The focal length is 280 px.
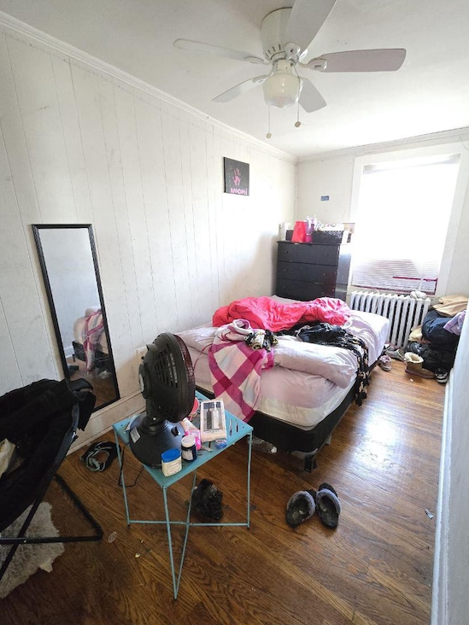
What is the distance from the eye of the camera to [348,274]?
145 inches

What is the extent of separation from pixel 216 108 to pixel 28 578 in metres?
3.17

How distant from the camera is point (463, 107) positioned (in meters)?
2.44

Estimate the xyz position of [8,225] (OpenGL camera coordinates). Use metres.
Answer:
(-1.21, 0.46, -1.48)

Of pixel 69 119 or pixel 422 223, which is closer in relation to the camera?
pixel 69 119

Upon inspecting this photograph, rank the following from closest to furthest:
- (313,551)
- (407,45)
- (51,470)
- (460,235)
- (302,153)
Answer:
(51,470) < (313,551) < (407,45) < (460,235) < (302,153)

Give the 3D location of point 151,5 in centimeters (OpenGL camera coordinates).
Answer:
(-38, 139, -131)

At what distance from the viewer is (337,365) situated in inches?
68.5

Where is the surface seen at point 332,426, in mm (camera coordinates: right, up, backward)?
(655, -769, -1870)

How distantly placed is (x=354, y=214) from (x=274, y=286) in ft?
4.43

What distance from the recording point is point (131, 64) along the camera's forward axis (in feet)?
5.77

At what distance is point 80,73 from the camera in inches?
66.7

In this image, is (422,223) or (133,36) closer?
(133,36)

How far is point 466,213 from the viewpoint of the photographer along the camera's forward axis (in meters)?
3.05

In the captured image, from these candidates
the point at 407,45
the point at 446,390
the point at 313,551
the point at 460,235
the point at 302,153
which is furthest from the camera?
the point at 302,153

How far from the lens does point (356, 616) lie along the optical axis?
1.08 m

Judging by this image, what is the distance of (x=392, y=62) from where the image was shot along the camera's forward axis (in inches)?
52.7

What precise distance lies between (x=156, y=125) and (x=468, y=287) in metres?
3.48

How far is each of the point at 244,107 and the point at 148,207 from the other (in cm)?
114

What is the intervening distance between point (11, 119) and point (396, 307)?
3849mm

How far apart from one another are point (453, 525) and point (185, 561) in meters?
1.18

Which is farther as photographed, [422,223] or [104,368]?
[422,223]

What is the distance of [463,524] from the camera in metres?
1.04
